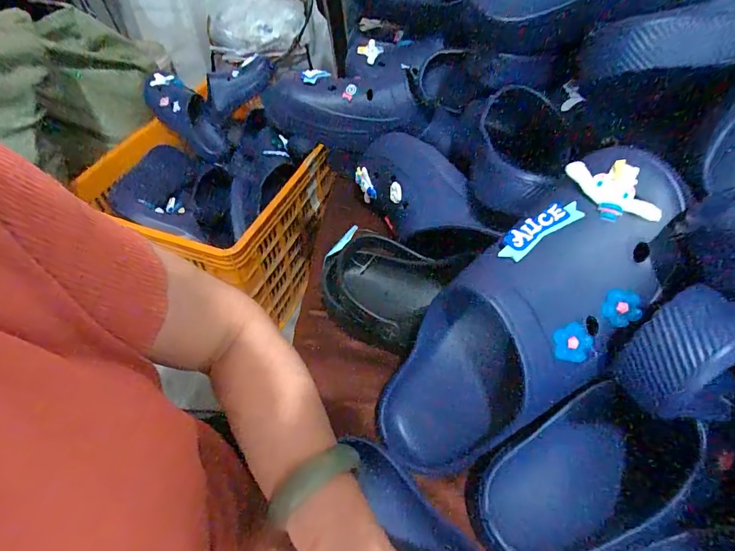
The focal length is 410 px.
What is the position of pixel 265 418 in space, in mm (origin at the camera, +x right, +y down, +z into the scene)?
(-73, 101, 289)

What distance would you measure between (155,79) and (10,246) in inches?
43.20

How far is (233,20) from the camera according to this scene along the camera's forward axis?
1520mm

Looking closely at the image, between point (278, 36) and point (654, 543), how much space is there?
175.1cm

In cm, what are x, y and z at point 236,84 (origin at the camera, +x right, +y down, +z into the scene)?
(-36.0, -52.7, 112.1)

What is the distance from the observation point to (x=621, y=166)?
276 millimetres

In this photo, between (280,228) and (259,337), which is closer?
(259,337)

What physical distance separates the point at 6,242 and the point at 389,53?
58.0cm

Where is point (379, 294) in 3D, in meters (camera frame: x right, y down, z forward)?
(0.013, 0.021, 0.444)

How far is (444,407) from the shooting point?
13.46 inches

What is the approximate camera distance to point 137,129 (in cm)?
108.3

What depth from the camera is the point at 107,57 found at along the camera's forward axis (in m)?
1.06

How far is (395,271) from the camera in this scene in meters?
0.44

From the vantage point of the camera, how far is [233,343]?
0.30 m

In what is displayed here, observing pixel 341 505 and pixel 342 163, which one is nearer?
pixel 341 505

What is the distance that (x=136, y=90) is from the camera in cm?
106.7

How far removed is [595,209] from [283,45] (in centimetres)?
160.8

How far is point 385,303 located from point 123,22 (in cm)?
192.3

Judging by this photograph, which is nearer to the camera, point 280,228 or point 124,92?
point 280,228

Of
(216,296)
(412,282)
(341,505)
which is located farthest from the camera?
(412,282)

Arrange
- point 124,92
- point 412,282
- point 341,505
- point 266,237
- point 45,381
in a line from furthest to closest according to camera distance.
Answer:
point 124,92 → point 266,237 → point 412,282 → point 341,505 → point 45,381

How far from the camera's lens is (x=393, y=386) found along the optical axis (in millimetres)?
351

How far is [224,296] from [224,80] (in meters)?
1.02
